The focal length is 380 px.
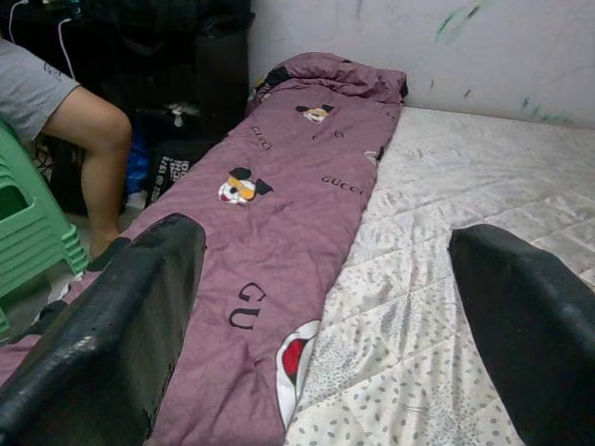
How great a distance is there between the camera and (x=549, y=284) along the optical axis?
0.220 ft

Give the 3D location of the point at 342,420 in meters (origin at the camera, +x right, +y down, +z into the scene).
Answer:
(0.049, 0.232, 0.431)

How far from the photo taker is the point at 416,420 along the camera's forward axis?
0.433m

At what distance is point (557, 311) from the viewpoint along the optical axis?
0.063m

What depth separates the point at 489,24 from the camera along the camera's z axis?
3.726ft

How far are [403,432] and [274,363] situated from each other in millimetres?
166

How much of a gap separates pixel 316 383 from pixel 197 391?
0.146 m

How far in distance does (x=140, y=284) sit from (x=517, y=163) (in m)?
1.094

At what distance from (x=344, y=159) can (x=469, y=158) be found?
354 mm

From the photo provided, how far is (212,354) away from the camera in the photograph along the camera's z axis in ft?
1.455

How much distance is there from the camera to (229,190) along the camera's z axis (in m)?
0.801

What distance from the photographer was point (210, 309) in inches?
20.19

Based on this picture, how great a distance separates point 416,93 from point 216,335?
3.679 feet

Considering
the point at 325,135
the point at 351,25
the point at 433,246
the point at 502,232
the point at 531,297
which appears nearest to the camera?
the point at 531,297

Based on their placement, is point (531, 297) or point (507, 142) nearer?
point (531, 297)

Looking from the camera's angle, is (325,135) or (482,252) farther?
(325,135)

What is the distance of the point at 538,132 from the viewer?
115.2 cm

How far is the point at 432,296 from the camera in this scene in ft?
1.936

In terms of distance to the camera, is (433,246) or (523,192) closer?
(433,246)

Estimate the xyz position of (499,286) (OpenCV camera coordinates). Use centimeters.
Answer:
(4.2, 1.4, 7.9)

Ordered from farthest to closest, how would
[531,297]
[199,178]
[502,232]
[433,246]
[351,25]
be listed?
[351,25], [199,178], [433,246], [502,232], [531,297]

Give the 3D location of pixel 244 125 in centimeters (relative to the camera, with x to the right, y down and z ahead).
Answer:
(-15.2, -25.7, 104.6)

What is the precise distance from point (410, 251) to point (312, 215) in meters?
0.191
